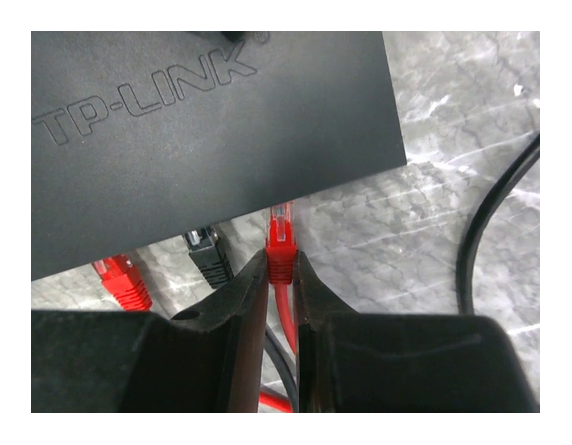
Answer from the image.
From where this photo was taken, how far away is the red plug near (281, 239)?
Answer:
Around 134 mm
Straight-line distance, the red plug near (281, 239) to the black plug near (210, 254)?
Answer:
Around 31 mm
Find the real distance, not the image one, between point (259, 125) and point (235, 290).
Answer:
Around 54 mm
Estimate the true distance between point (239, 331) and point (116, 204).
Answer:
Around 77 mm
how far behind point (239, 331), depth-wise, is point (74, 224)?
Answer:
Around 50 mm
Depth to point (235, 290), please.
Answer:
Around 96 mm
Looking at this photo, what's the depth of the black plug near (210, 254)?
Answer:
Around 133 mm
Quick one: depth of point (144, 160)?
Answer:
Around 109 mm
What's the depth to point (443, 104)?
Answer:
Around 126 mm
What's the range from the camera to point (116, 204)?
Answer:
Around 115 mm
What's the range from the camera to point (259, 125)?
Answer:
Around 104 mm
